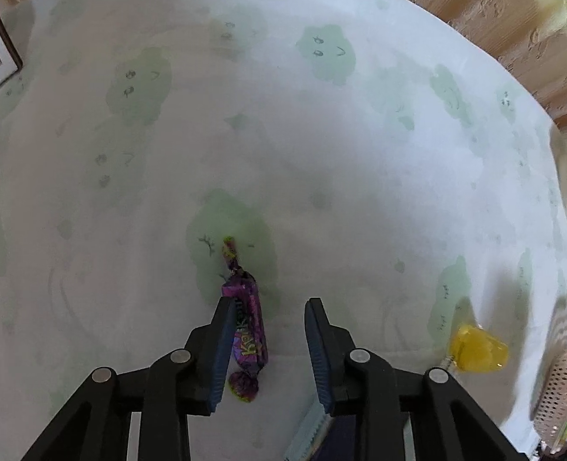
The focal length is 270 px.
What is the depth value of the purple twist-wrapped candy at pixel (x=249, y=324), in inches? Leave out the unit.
4.7
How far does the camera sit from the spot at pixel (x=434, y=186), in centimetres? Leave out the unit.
16.7
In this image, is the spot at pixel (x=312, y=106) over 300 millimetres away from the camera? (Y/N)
N.
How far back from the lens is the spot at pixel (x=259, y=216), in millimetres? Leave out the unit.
141
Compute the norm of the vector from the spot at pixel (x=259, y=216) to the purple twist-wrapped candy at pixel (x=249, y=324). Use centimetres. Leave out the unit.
5.6
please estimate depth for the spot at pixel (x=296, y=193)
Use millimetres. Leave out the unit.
146
